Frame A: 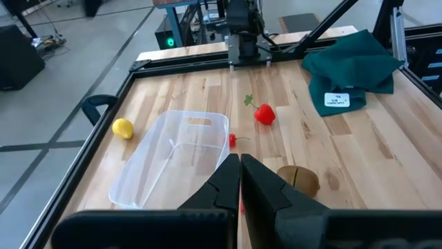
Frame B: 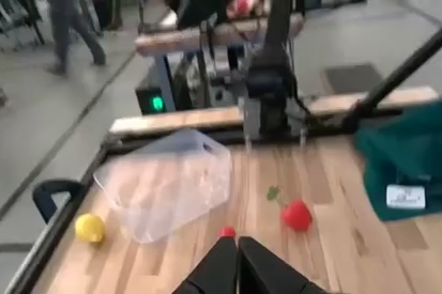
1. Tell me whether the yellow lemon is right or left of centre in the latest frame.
left
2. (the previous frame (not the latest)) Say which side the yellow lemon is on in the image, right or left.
left
